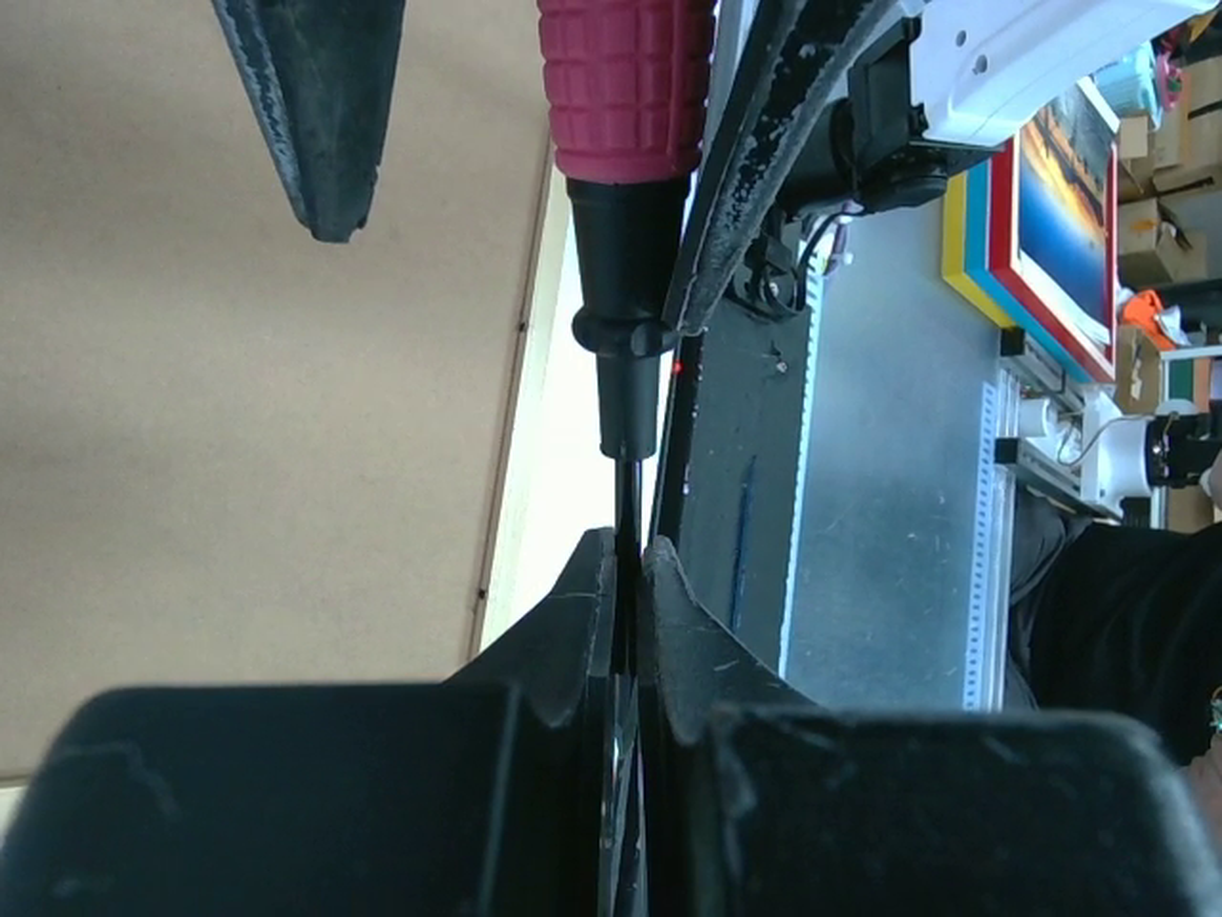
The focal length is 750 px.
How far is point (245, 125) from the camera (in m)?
0.27
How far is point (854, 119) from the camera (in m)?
0.43
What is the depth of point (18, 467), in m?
0.22
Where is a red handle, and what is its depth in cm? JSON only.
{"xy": [625, 71], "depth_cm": 8.5}
